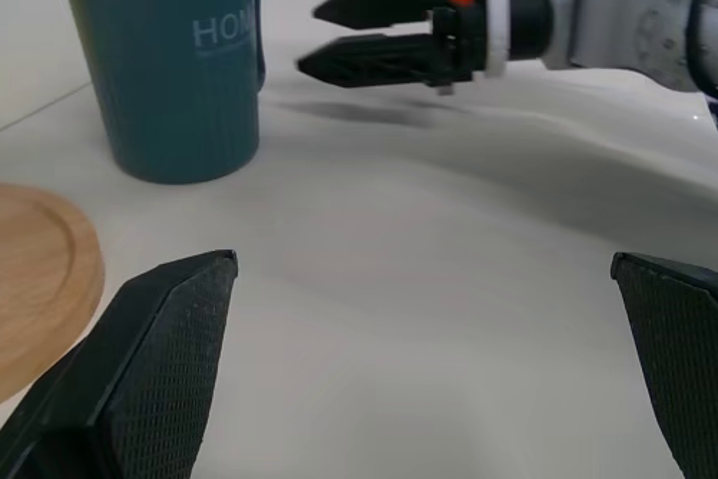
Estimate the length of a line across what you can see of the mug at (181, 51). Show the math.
Physical size ≈ 7.9 cm
Opposite edges: (92, 78), (260, 29)
Apparent size = √((260 - 92)² + (78 - 29)²) = 175 px
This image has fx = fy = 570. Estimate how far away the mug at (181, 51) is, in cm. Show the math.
Distance from the camera = focal length · physical size / apparent size = 570 · 7.9 / 175 = 25.7 cm
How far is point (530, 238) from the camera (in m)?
0.267
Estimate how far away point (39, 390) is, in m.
0.062
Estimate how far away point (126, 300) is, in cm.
7.4
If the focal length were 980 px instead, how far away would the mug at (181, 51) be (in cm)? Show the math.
Distance from the camera = focal length · physical size / apparent size = 980 · 7.9 / 175 = 44.2 cm
